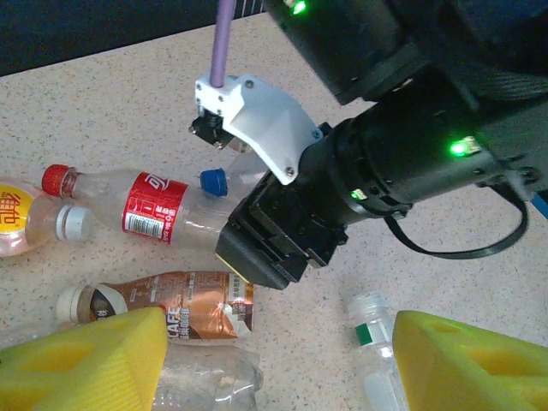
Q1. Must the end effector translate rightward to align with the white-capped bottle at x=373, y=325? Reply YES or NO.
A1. YES

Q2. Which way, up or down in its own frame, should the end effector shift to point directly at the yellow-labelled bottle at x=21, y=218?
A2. down

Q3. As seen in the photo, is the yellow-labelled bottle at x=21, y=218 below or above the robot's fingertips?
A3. above

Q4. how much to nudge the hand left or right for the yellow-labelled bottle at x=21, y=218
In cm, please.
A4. left 20.7 centimeters

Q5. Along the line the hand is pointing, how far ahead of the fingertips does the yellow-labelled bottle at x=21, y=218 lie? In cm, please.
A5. 16.0 centimeters

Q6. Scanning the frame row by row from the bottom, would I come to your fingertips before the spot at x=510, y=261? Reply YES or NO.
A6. YES

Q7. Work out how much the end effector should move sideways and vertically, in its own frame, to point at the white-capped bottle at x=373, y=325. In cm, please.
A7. right 9.4 centimeters / down 18.2 centimeters

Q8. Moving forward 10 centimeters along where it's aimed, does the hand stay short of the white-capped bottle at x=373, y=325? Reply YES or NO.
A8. YES

